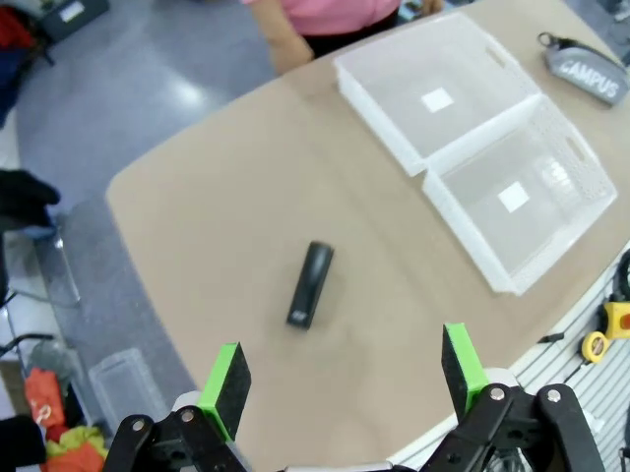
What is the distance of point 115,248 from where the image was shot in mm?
1443

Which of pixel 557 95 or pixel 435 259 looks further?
pixel 557 95

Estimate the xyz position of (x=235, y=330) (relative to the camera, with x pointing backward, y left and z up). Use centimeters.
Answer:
(-47.7, 11.2, -12.3)

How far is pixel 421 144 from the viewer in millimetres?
537

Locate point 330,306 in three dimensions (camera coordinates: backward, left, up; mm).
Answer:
(-483, -19, -88)

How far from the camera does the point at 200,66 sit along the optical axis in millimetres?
1689

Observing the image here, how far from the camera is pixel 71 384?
1.13 metres

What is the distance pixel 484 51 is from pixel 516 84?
0.08 m

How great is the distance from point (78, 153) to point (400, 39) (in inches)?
69.91

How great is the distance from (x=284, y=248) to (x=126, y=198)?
0.919ft

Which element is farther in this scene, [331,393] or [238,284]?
[238,284]

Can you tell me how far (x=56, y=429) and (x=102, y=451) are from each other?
0.797 feet

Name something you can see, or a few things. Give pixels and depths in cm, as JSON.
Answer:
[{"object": "stapler", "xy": [310, 285], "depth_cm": 44.7}]

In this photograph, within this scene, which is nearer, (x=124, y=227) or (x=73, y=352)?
(x=124, y=227)

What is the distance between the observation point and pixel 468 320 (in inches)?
18.67

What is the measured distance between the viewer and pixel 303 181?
1.727ft

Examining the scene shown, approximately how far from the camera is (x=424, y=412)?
0.45m

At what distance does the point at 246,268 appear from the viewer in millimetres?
497
